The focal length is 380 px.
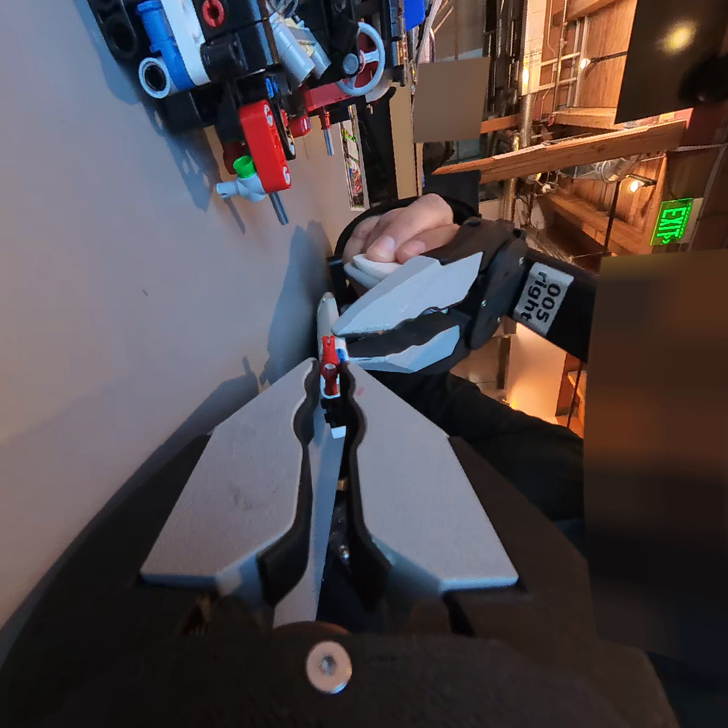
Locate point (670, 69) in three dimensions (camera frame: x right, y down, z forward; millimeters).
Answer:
(2263, -2169, 3297)

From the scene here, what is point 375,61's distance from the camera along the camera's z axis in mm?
178

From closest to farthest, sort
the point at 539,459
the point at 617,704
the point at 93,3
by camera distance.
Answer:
the point at 617,704 → the point at 93,3 → the point at 539,459

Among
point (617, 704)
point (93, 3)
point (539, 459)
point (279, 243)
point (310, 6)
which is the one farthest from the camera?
point (539, 459)

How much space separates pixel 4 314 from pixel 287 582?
6.8cm

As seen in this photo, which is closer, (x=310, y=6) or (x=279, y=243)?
(x=310, y=6)

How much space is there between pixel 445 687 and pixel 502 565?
25 mm

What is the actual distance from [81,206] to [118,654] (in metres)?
0.08

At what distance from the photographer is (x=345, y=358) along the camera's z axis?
0.518 feet

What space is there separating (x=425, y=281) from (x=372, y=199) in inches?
24.17

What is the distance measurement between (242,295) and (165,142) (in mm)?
53

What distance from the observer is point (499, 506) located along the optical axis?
0.253ft

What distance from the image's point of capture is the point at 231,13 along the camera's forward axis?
9.5cm

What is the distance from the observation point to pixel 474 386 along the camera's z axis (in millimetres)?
481

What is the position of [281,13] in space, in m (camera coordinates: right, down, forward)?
(-0.027, -0.111, 0.132)

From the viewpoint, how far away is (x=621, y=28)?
4.75 m

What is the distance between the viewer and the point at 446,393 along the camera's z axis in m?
0.46

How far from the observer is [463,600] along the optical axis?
0.06 meters

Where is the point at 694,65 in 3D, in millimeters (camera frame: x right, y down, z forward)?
(2409, -2165, 3269)

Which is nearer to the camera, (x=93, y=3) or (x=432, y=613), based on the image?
(x=432, y=613)

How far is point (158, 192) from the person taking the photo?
104 millimetres

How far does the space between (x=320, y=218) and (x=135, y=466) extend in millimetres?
258

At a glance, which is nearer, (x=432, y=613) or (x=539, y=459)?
(x=432, y=613)
